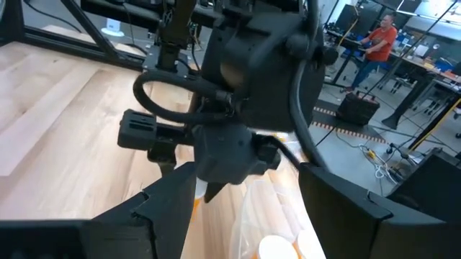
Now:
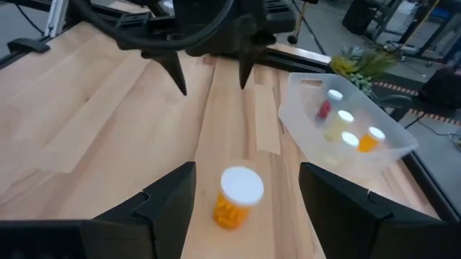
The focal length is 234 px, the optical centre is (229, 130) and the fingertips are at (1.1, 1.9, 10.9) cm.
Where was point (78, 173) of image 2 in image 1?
[16, 177]
